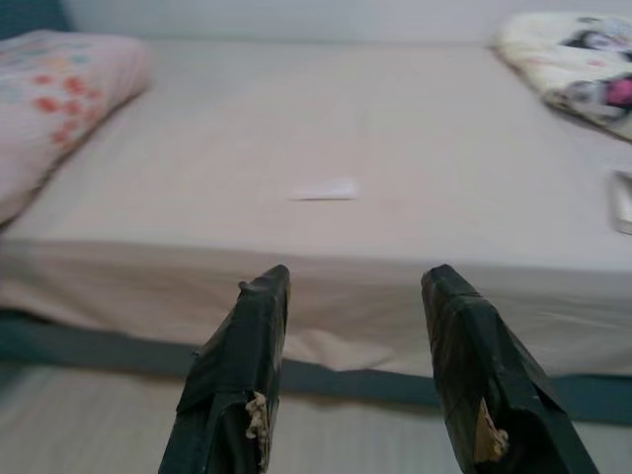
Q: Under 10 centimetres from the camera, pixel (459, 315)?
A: yes
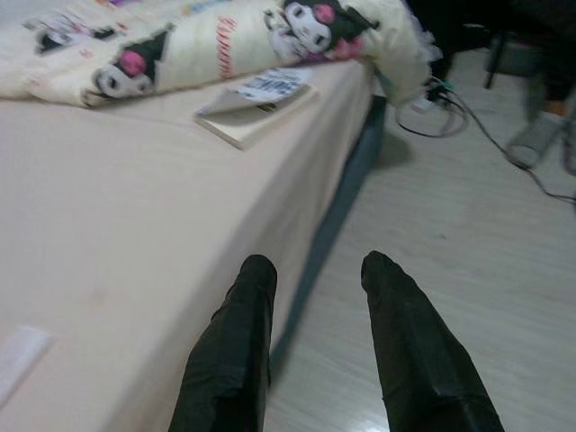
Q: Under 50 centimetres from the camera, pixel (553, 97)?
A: no
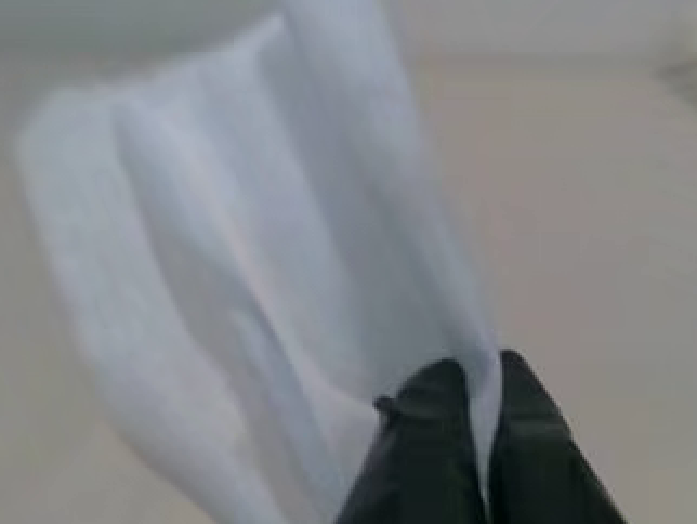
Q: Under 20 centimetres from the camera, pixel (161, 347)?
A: yes
